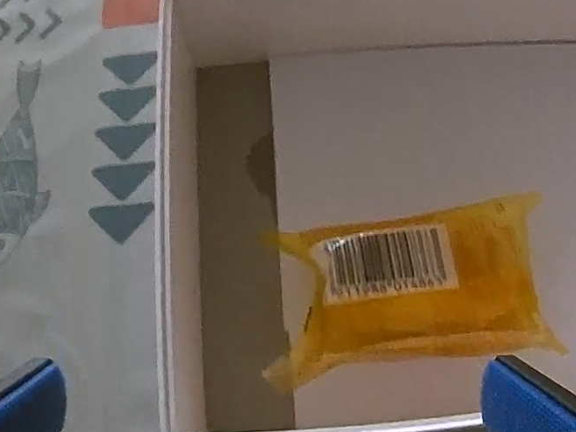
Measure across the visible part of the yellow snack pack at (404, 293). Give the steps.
Actual size ≈ 4.9 cm
Edge pixels: (394, 219), (414, 356)
Size in pixels = √((414 - 394)² + (356 - 219)²) = 138 px
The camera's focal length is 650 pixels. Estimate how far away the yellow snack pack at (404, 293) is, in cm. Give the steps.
Distance = focal length × actual size / size in pixels = 650 × 4.9 / 138 = 23.1 cm
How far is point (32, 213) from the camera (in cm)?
29.2
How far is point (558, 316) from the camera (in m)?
0.253
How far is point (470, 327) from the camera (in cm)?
22.3
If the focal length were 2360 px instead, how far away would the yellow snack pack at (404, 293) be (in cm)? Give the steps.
Distance = focal length × actual size / size in pixels = 2360 × 4.9 / 138 = 83.8 cm
